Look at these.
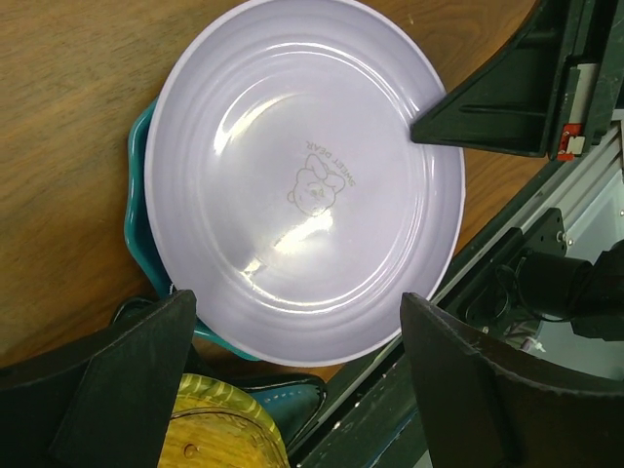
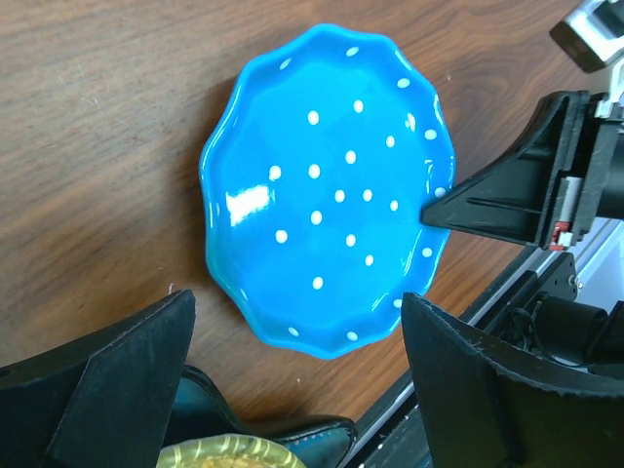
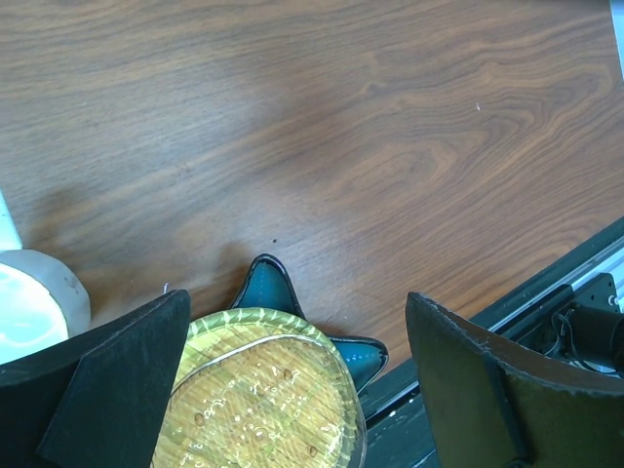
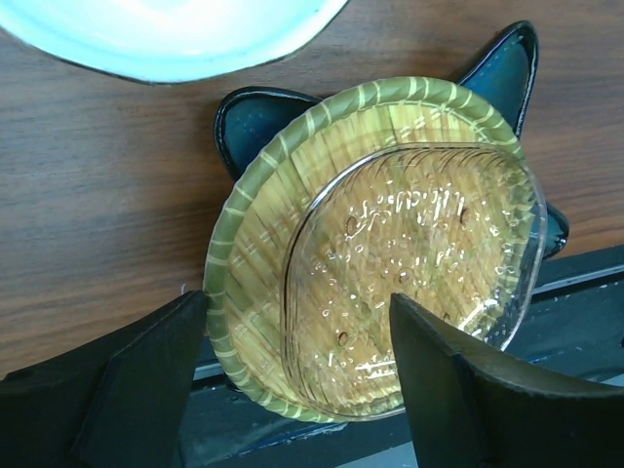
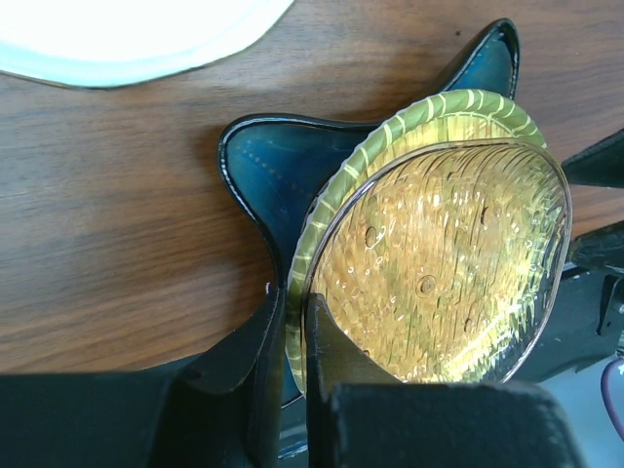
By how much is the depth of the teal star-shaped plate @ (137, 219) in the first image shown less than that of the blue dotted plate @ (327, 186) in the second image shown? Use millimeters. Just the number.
57
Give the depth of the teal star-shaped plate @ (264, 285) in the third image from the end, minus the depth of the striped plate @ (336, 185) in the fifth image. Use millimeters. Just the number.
126
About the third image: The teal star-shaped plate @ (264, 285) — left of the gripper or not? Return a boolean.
true
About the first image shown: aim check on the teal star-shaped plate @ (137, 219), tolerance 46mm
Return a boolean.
false
